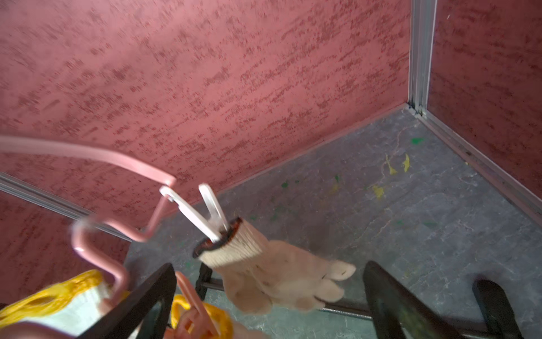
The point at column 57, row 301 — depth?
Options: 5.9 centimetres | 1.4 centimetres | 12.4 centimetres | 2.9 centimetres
12.4 centimetres

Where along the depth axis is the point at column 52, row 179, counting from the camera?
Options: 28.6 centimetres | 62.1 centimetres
62.1 centimetres

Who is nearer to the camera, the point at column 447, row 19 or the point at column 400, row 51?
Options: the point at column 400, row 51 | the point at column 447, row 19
the point at column 447, row 19

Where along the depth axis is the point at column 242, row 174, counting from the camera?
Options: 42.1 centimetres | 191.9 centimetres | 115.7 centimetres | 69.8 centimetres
69.8 centimetres

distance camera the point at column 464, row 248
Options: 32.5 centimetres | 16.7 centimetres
32.5 centimetres

